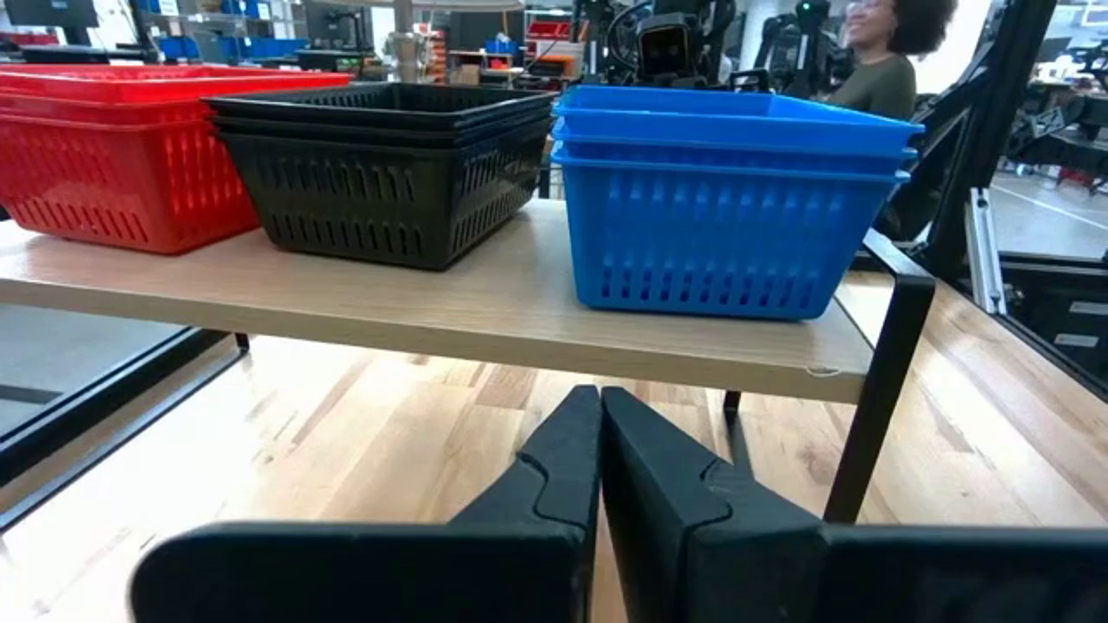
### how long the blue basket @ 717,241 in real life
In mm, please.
98

